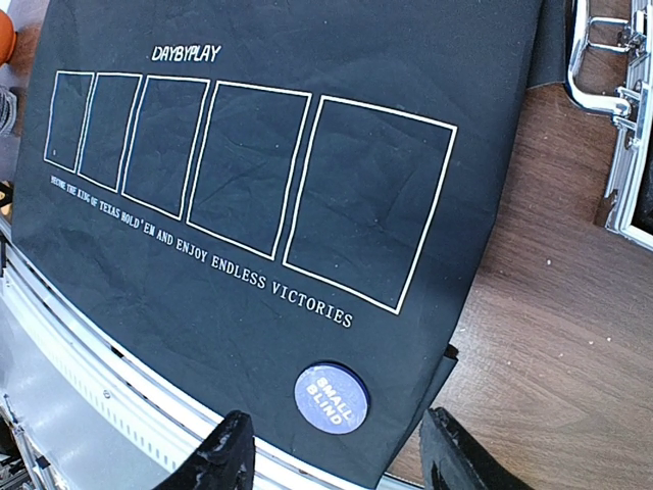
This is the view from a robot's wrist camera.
Prompt: Tell me which of the spot at pixel 575,316 and the spot at pixel 96,233 sits nearer to the lens.
Response: the spot at pixel 575,316

Prompt: Which is nearer in depth, the spot at pixel 68,213 or the spot at pixel 402,277?
Response: the spot at pixel 402,277

Prompt: Tell me: the spot at pixel 402,325 or the spot at pixel 112,145, which is nearer the camera?
Response: the spot at pixel 402,325

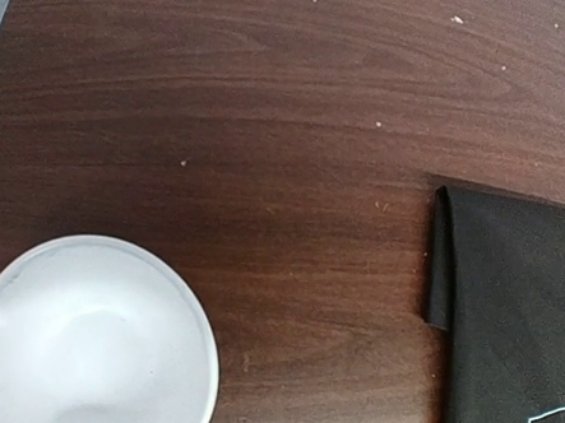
Prompt: Tell me which of the spot at pixel 468,33 and the spot at pixel 29,347 sits nearer to the lens.
Response: the spot at pixel 29,347

